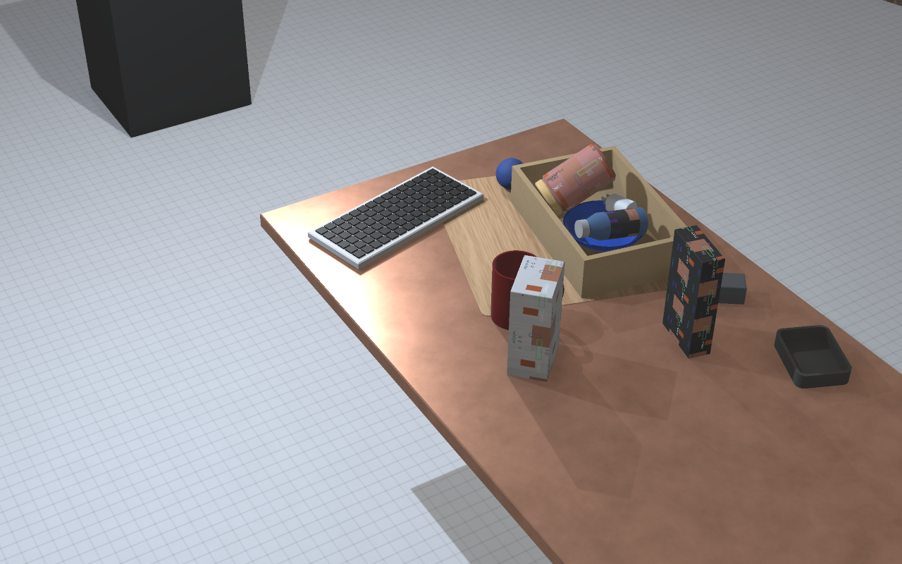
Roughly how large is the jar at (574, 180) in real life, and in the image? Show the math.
True size: about 12.2 cm
Edge pixels: (545, 200), (606, 159)
Apparent size = sqrt((606 - 545)^2 + (200 - 159)^2) = 73 px
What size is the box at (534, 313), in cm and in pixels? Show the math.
True size: about 18.4 cm
Edge pixels: (530, 379), (539, 257)
Apparent size = sqrt((539 - 530)^2 + (379 - 257)^2) = 122 px
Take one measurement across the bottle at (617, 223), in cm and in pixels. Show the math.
True size: about 12.5 cm
Edge pixels: (575, 229), (647, 220)
Apparent size = sqrt((647 - 575)^2 + (229 - 220)^2) = 73 px
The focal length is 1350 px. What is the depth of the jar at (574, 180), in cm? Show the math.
Depth = focal length * true size / apparent size = 1350 * 12.2 / 73 = 225.6 cm
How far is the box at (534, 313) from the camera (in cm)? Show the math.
Depth = focal length * true size / apparent size = 1350 * 18.4 / 122 = 203.6 cm
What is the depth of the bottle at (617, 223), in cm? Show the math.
Depth = focal length * true size / apparent size = 1350 * 12.5 / 73 = 231.2 cm
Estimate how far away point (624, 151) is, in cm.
392.0
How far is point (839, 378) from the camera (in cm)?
202.0
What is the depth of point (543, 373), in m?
2.02
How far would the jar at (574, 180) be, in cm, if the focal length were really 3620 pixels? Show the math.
Depth = focal length * true size / apparent size = 3620 * 12.2 / 73 = 605.0 cm
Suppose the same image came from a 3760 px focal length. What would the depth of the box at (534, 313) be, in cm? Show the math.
Depth = focal length * true size / apparent size = 3760 * 18.4 / 122 = 567.1 cm
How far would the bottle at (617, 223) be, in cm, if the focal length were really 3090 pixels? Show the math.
Depth = focal length * true size / apparent size = 3090 * 12.5 / 73 = 529.1 cm
